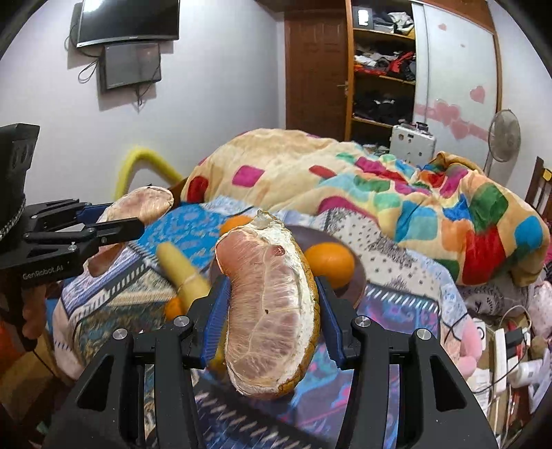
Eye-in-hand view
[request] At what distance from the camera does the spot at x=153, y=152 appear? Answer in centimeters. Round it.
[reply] About 116 cm from the camera.
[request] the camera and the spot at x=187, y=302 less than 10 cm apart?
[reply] no
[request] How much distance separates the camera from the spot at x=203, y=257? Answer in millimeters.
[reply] 310 mm from the camera.
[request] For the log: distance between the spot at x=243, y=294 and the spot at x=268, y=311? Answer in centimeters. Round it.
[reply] Somewhere around 2 cm.
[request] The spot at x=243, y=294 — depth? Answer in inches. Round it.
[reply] I'd say 4 in.
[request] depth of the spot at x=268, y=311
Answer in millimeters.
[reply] Looks like 97 mm.
